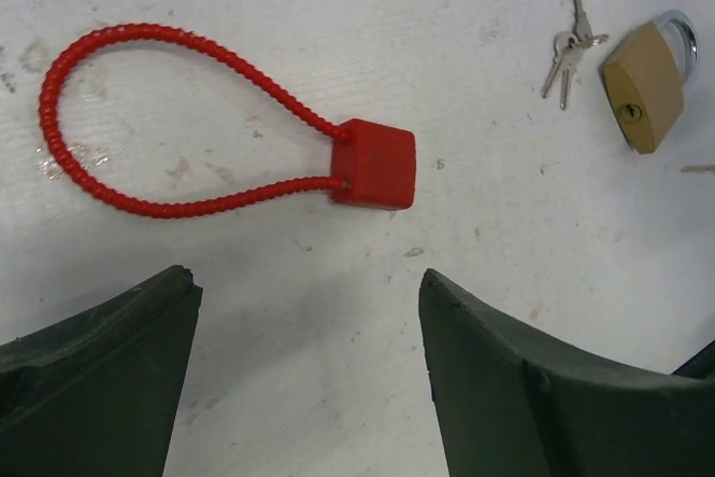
- Looking at this photo directly, which side of the picture is the brass padlock at 649,65 on, left or right?
= right
- After a quarter turn to the left, which edge would the brass padlock at 649,65 be closer to, the top or bottom?
= top
- To grab the thin key at 583,29, should the gripper move toward the right or left side of the image?
= right
